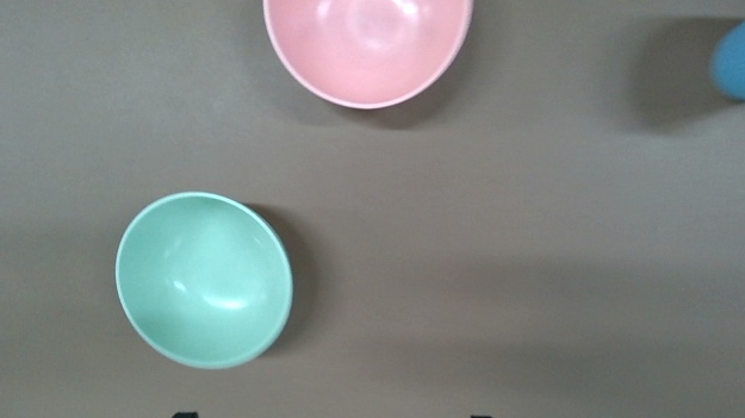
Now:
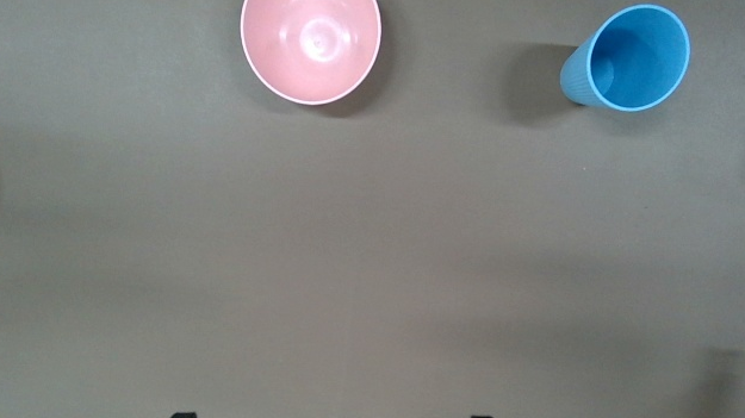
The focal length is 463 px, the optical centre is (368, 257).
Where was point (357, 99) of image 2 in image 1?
[423, 104]
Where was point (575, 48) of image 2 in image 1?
[738, 22]
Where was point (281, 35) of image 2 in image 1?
[321, 13]
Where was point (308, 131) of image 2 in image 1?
[355, 149]
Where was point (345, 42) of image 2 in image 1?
[410, 23]
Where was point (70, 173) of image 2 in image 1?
[32, 213]
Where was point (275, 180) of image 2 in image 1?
[311, 217]
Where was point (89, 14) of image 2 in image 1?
out of view
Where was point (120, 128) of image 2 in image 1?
[98, 151]
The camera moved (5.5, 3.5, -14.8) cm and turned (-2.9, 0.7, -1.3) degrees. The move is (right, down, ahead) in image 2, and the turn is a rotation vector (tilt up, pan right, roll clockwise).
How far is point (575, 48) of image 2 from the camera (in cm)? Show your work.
In image 1: (738, 22)
Lens distortion: small
With the camera's turn undone = (738, 22) rotated by (2.9, -0.7, 1.3) degrees = (744, 3)
Shift in x = 744 - 575 = 169 px
Pixels from centre = 744 - 368 = 376 px
Depth = (focal length × move right - pixels from centre × move ahead) / shift = (463 × 5.5 - 376 × (-14.8)) / 169 = (2546.5 - (-5564.8)) / 169 = 8111.3 / 169 = 48.0 cm
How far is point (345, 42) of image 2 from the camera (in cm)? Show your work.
In image 1: (410, 23)
Lens distortion: small
With the camera's turn undone = (410, 23) rotated by (2.9, -0.7, 1.3) degrees = (411, -6)
Shift in x = 411 - 345 = 66 px
Pixels from centre = 411 - 368 = 43 px
Depth = (focal length × move right - pixels from centre × move ahead) / shift = (463 × 5.5 - 43 × (-14.8)) / 66 = (2546.5 - (-636.4)) / 66 = 3182.9 / 66 = 48.2 cm
